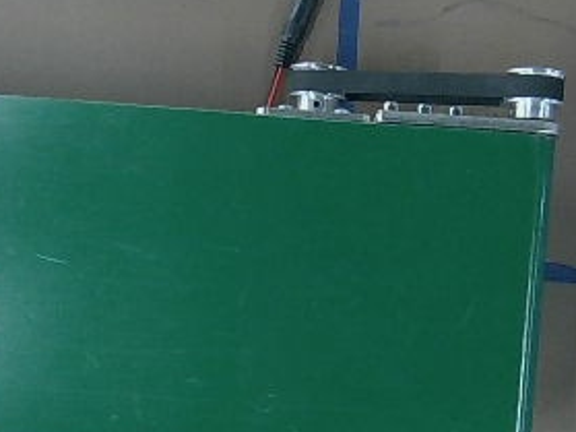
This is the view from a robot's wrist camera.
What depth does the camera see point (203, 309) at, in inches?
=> 16.4 in from the camera.
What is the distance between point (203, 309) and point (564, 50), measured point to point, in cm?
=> I get 22.4 cm.
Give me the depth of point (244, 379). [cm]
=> 41.3 cm or so.
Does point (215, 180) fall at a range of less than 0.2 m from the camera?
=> No.
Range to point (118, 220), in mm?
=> Roughly 419 mm.
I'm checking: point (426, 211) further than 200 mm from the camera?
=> Yes.
